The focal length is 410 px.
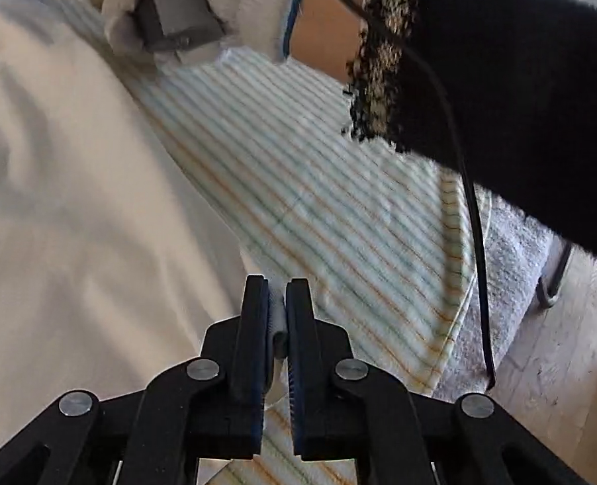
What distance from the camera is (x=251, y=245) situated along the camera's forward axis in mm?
181

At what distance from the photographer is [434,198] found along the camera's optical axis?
0.241 m

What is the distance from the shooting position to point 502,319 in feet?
0.671

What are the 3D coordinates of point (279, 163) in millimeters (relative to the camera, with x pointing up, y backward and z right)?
(42, -216, -10)

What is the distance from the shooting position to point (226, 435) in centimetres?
7.0

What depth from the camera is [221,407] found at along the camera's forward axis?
0.075 metres

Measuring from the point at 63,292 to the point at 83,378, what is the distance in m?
0.034

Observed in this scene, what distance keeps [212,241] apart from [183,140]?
7.7cm

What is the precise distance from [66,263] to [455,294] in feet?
0.598

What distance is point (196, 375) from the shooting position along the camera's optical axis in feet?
0.258

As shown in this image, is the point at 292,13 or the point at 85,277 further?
the point at 292,13

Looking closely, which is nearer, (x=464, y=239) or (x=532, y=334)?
(x=464, y=239)

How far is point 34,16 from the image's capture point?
8.32 inches

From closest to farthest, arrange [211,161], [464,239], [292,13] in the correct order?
[292,13] < [211,161] < [464,239]

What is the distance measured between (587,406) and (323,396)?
1161 mm

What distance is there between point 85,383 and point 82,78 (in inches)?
6.17

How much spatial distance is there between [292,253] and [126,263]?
74mm

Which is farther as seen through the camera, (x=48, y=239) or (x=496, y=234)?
(x=496, y=234)

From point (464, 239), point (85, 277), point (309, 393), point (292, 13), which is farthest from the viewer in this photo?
point (464, 239)

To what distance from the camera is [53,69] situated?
0.186 m

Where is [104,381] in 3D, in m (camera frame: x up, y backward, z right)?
(-0.051, -0.126, -0.066)

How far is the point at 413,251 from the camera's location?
21.0 cm

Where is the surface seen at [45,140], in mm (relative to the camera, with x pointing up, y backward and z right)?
(47, -167, -123)
